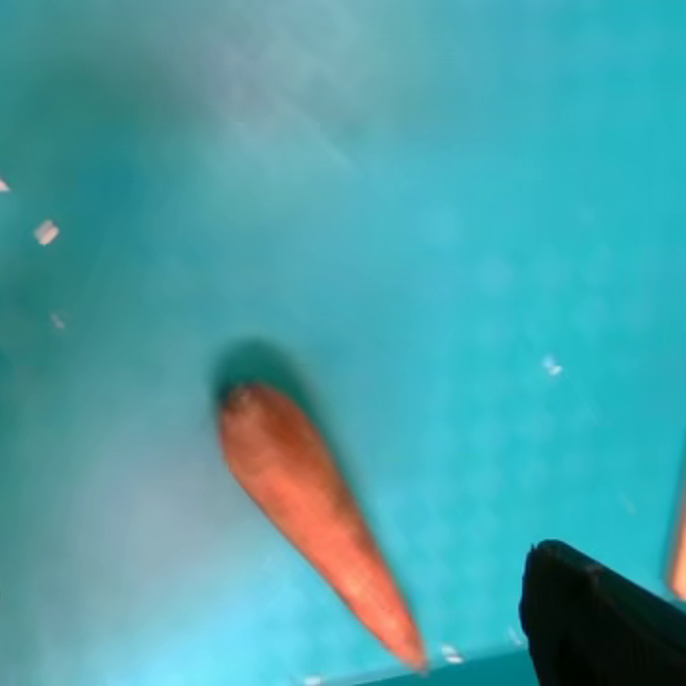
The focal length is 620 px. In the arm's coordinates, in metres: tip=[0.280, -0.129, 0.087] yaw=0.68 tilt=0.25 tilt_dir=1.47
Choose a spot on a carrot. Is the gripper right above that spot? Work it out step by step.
Carrot: pixel (279, 458)
Going straight down, the gripper lands at: (203, 373)
Offset right in the picture ≈ 0.020 m
Offset up in the picture ≈ -0.021 m
Picture right, in the arm's axes = (cos(yaw), sin(yaw)) = (cos(0.68), sin(0.68)) = (0.778, 0.629)
Picture up, in the arm's axes = (-sin(yaw), cos(yaw)) = (-0.629, 0.778)
Move = offset right * picture right + offset up * picture up = 0.020 * (0.778, 0.629) + (-0.021) * (-0.629, 0.778) = (0.029, -0.004) m
New position = tip + move = (0.280, -0.129) + (0.029, -0.004) = (0.309, -0.133) m
Length of the move = sqrt(0.029^2 + (-0.004)^2) = 0.029 m
Lined up (within 0.02 m)? 0.029 >= 0.02, so no
